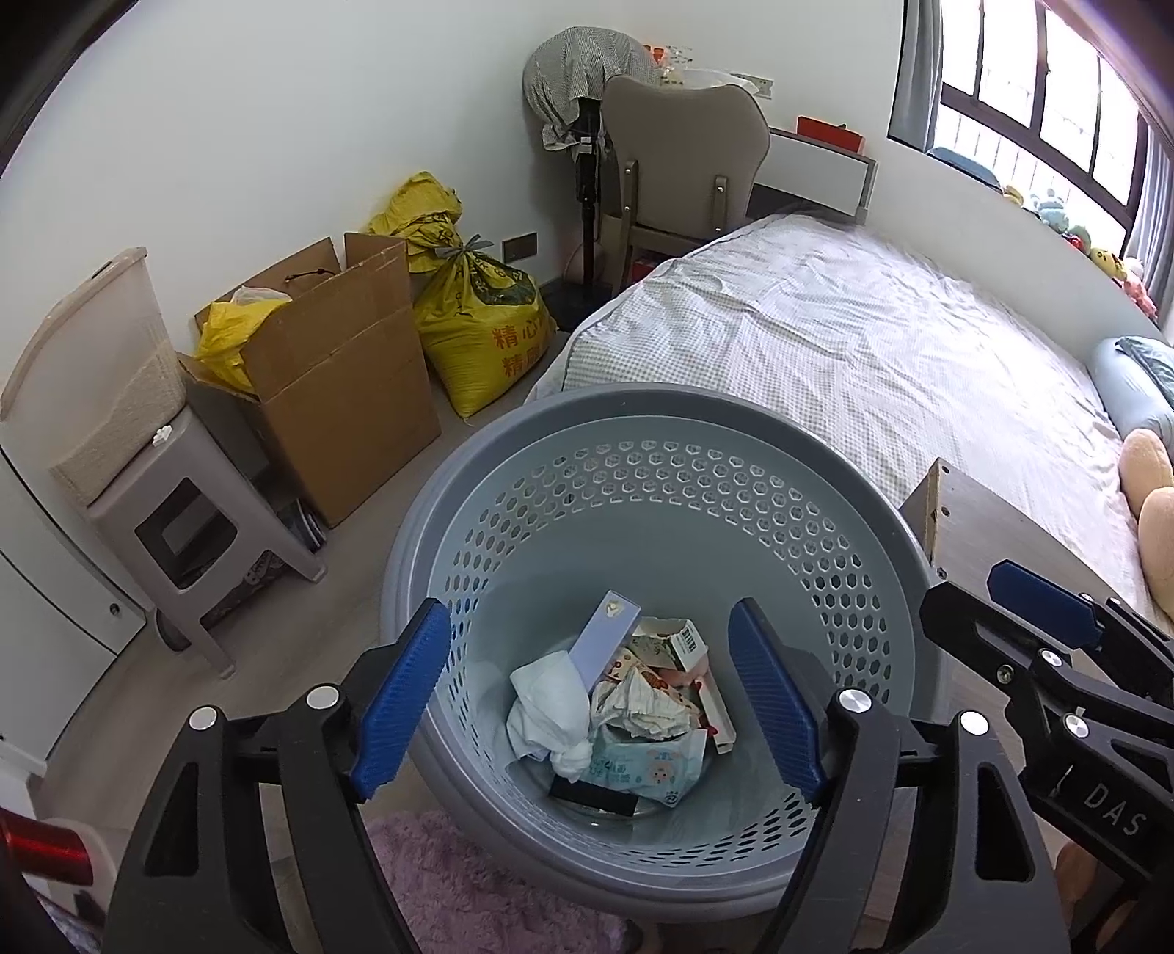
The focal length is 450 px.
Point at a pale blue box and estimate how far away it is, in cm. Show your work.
Position in the image: (604, 638)
Endpoints: (578, 672), (628, 599)
Span in pixels = sqrt((628 - 578)**2 + (672 - 599)**2) = 88 px
True span ~ 7.1 cm
Distance from the camera = focal length * true span / span in pixels = 450 * 7.1 / 88 = 36.3 cm
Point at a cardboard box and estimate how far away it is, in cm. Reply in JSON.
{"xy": [344, 388], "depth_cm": 78.5}
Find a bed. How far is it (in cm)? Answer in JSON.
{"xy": [843, 330], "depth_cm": 57.2}
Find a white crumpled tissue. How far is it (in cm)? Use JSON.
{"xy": [551, 708], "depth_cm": 30.5}
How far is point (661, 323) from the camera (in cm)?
53.7
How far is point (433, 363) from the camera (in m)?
1.188
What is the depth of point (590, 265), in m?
1.418
